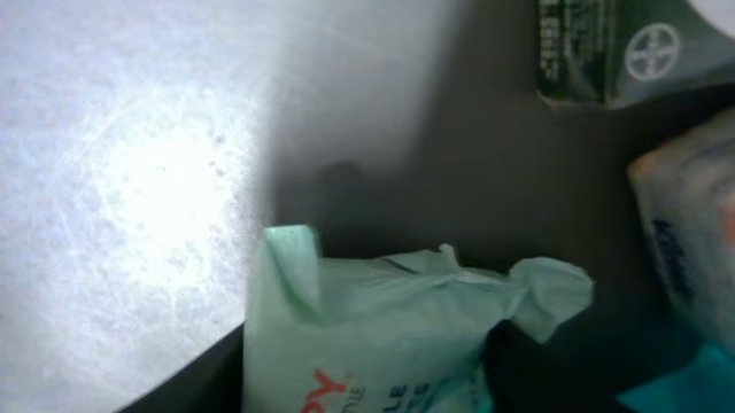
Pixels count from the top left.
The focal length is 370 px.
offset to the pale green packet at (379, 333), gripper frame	3 millimetres to the right, then 17 millimetres up, then 16 millimetres back
